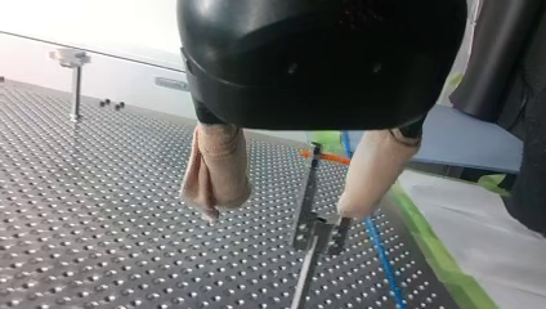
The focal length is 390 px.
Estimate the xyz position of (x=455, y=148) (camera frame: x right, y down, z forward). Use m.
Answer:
(0.447, -0.045, 0.988)

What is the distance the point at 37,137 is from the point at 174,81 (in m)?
0.731

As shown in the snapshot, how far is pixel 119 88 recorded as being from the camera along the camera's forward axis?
1249mm

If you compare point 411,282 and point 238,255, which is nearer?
point 238,255

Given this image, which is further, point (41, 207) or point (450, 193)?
point (450, 193)

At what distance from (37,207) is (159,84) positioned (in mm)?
924

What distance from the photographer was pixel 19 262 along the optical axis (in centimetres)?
31.6

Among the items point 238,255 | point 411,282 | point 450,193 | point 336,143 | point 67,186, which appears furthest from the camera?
point 336,143

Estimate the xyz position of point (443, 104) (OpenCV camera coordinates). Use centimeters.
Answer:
(62.7, -23.4, 148.2)

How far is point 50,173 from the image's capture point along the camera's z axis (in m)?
0.470

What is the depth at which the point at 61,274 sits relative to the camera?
0.313m

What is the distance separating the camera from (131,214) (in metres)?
0.424

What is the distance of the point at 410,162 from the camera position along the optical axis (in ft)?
2.964

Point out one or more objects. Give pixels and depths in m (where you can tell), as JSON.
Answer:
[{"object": "blue cable", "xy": [381, 258]}, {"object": "table", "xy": [97, 213], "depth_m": 0.412}, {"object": "green tape", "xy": [438, 258], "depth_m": 0.489}, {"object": "clip post", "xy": [314, 215], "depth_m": 0.223}]

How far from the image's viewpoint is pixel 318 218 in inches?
8.83

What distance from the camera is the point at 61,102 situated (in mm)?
746

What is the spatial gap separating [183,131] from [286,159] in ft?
0.672

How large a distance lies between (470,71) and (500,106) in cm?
15.7
